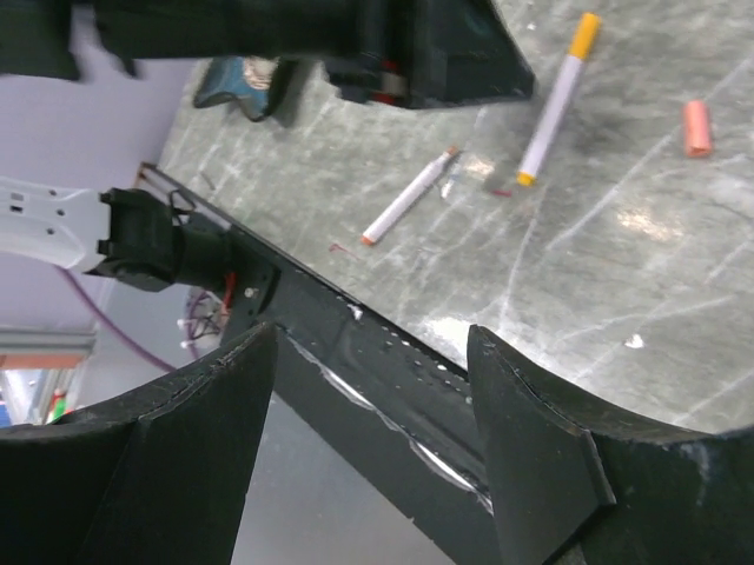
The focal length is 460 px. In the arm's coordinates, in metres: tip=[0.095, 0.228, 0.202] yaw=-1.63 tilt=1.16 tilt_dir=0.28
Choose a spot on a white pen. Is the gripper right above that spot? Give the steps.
White pen: pixel (389, 218)
Going straight down, the gripper lands at: (567, 349)
Error right in the image ~ -0.140 m
Error up in the image ~ 0.114 m
Image right, in the arm's axes = (cos(yaw), sin(yaw)) = (cos(-1.63), sin(-1.63)) = (-0.059, -0.998)
Image up, in the arm's axes = (-sin(yaw), cos(yaw)) = (0.998, -0.059)
Move = error right * image right + error up * image up = -0.140 * (-0.059, -0.998) + 0.114 * (0.998, -0.059) = (0.122, 0.133) m
New position = tip + move = (0.095, 0.228) + (0.122, 0.133) = (0.217, 0.361) m
Distance to move = sqrt(0.122**2 + 0.133**2) = 0.180 m
Lined up (within 0.02 m)? 0.180 >= 0.02, so no
